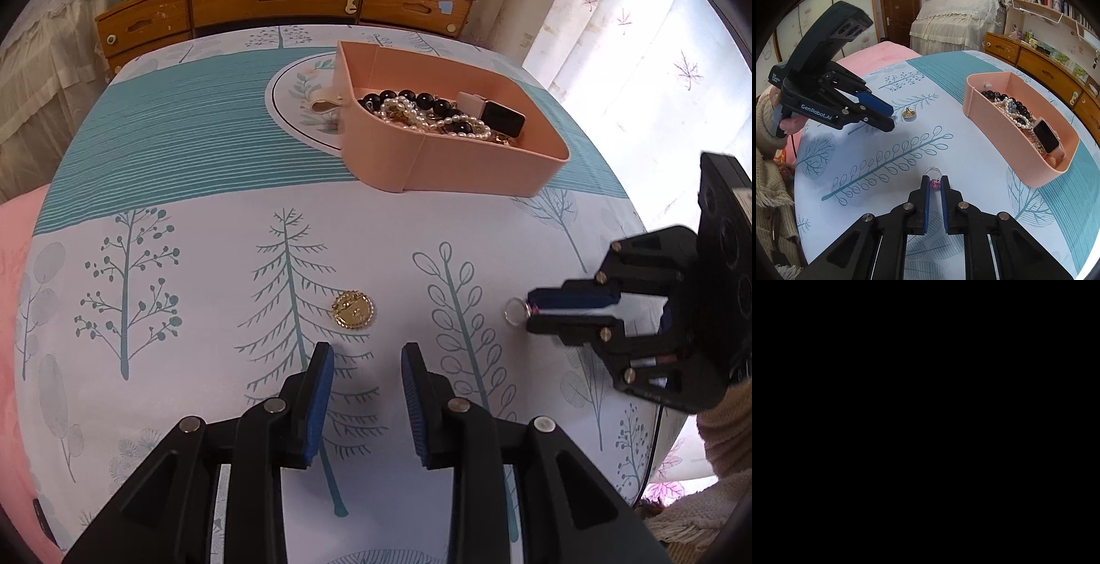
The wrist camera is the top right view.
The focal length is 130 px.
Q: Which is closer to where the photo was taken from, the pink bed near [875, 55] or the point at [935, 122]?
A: The point at [935, 122]
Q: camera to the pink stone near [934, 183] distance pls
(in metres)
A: ~0.130m
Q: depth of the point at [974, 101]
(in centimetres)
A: ~15.4cm
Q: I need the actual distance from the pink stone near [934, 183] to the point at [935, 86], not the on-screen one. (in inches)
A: ~7.3in
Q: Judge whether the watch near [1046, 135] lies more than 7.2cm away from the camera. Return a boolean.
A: True
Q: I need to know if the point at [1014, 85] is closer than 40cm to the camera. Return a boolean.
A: True
